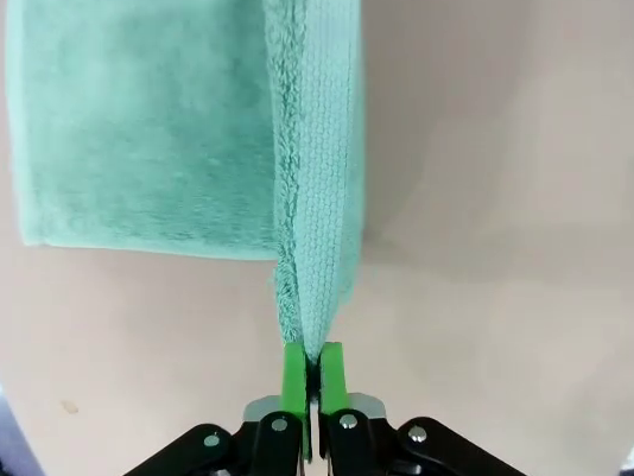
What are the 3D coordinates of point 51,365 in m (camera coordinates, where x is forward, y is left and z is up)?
(0.306, 0.226, -0.106)

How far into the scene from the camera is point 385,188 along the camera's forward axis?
21.8 cm

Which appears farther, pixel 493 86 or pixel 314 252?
pixel 493 86

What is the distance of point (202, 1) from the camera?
0.194m

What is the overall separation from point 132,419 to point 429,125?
311mm

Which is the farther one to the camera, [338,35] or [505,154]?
[505,154]

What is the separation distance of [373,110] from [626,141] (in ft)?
0.465

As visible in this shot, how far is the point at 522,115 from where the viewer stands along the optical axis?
0.195 meters

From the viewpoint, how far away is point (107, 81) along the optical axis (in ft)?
0.708

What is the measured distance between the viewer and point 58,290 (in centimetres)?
27.4

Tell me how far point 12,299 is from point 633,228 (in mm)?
445

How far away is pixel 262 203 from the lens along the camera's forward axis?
0.229 metres

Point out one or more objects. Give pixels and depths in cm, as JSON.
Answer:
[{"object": "towel", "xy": [137, 107], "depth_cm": 21.9}]

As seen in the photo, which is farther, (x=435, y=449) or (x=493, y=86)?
(x=493, y=86)

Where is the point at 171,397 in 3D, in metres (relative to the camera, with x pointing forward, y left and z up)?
(0.293, 0.108, -0.118)

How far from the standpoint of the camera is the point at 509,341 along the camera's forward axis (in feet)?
0.786

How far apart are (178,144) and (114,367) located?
7.15 inches

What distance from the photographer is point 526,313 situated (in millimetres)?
232
